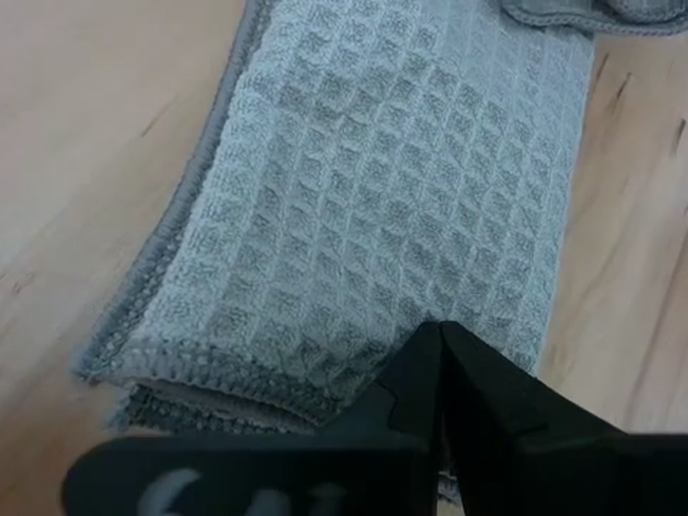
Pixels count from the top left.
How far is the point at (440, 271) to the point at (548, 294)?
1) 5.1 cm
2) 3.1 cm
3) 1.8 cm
2)
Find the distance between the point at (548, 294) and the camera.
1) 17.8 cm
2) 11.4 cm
2)
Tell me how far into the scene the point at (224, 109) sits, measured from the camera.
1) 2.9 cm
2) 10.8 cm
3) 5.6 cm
2)
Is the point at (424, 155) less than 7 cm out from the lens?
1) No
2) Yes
1)
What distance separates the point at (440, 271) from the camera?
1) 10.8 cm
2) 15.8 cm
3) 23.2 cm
1)
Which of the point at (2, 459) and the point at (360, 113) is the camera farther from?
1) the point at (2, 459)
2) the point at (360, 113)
2)
